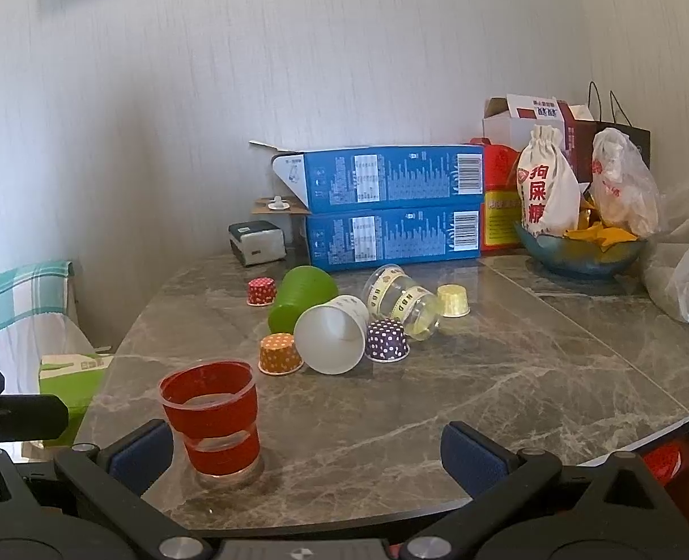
Input: What distance separates the point at (360, 304) from the camera? Reply in plain English.
Output: From the lens, the point at (360, 304) is about 44.5 cm away.
Input: Looking at this photo, what's the depth of the point at (436, 314)? Reply in plain English.
Output: The z-distance from the camera to the point at (436, 314) is 44.6 cm.
Input: If I drew a straight line from the point at (67, 350) to the point at (436, 314), how long would it be? Reply in plain English.
Output: A string stretched from the point at (67, 350) to the point at (436, 314) would measure 74.2 cm.
Input: Hey, which is nearer the camera, the point at (603, 192) or the point at (314, 55)? Reply in plain English.
Output: In the comparison between the point at (603, 192) and the point at (314, 55), the closer to the camera is the point at (603, 192).
Input: Depth estimate for the point at (67, 350), please. Reply in plain English.
Output: The depth at the point at (67, 350) is 73.6 cm.
